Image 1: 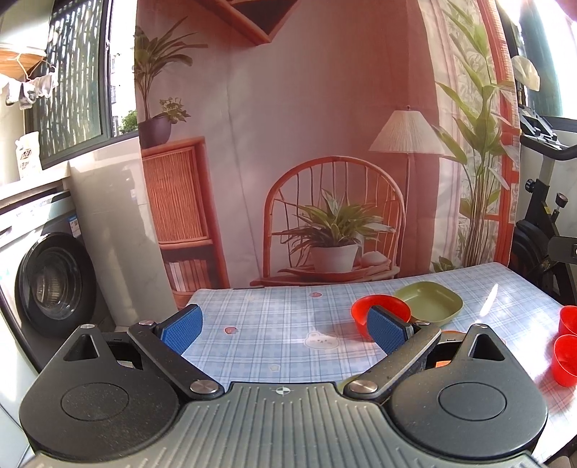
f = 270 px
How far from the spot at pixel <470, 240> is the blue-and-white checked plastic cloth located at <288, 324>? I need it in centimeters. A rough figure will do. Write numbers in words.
Sixty-nine centimetres.
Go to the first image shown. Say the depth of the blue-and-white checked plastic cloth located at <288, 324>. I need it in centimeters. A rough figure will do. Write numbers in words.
Fifty-six centimetres.
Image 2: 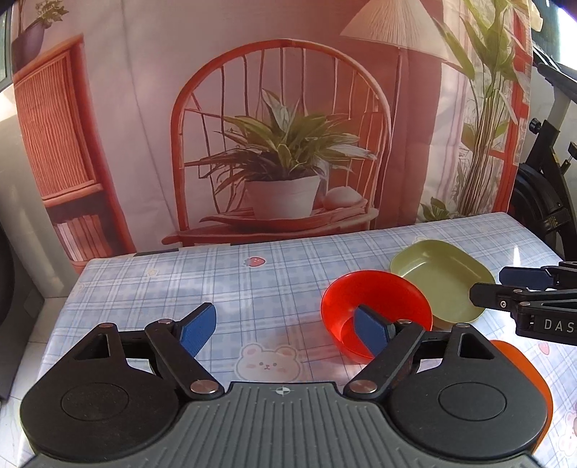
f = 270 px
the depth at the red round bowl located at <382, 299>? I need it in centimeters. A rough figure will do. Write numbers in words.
Twenty-nine centimetres.
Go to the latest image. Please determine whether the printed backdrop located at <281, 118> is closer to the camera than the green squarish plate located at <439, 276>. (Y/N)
N.
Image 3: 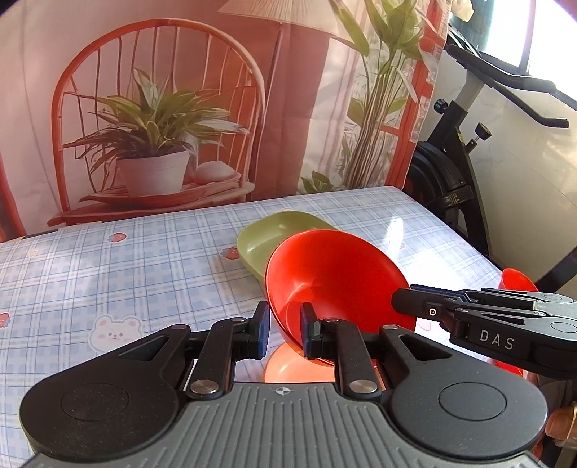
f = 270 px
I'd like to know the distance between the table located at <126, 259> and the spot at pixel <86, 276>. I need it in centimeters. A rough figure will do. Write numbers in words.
Seven centimetres.
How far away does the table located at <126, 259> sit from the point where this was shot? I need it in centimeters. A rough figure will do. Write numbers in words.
Thirty-three centimetres.
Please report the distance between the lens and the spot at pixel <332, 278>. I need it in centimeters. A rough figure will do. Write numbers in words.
Twenty-one centimetres.
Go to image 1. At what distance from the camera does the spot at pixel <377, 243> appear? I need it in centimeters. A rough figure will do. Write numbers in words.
Seventy-eight centimetres.
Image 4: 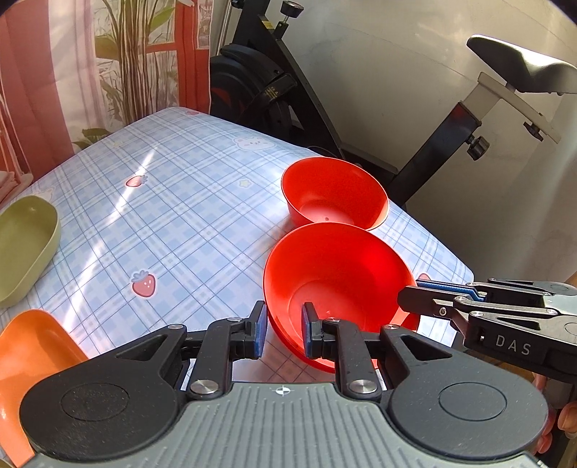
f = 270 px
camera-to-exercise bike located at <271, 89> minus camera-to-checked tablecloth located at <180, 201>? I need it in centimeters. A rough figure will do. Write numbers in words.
Thirty-two centimetres.
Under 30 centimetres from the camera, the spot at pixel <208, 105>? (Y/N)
N.
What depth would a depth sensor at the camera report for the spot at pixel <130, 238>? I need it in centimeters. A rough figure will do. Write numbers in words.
Twenty-six centimetres.
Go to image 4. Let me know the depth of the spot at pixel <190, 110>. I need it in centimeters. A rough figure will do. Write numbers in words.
Forty-eight centimetres.
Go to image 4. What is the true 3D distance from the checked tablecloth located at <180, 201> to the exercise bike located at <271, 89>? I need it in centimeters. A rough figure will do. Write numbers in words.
Forty-eight centimetres.
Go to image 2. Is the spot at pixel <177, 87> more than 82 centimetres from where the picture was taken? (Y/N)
N.
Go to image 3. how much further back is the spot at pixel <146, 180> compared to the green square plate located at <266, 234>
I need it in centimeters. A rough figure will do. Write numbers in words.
Eight centimetres.
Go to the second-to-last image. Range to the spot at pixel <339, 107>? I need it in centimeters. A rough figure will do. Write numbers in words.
Fifty-six centimetres.
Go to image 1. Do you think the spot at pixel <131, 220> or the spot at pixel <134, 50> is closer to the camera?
The spot at pixel <134, 50>.
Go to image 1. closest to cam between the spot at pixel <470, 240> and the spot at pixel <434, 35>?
The spot at pixel <434, 35>.
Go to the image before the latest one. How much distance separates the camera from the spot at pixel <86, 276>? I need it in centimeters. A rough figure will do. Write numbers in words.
Twenty-nine centimetres.
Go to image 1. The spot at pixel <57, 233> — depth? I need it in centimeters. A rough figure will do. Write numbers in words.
Ninety-two centimetres.
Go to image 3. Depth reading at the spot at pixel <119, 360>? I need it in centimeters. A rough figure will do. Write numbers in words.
Six centimetres.
